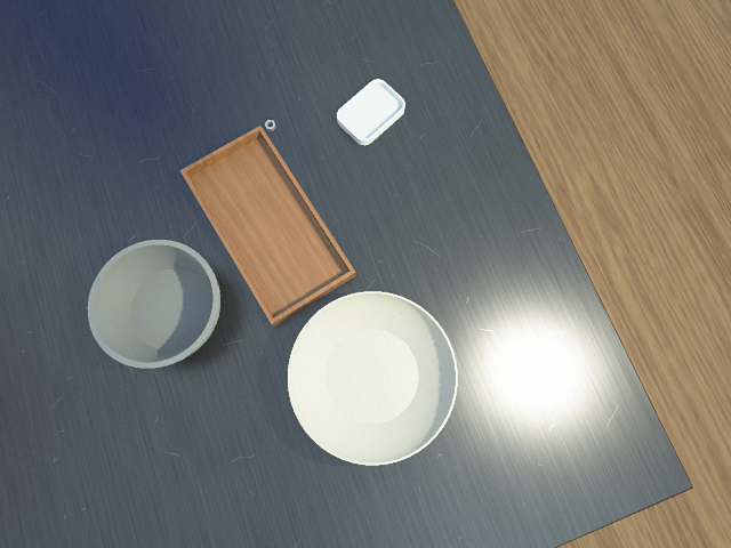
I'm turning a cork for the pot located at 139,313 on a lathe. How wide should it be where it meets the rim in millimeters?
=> approx. 104 millimeters
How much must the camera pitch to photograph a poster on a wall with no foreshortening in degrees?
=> approx. 78 deg
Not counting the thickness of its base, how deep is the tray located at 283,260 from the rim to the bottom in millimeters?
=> approx. 13 millimeters
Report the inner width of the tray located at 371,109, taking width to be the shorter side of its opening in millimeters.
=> approx. 43 millimeters
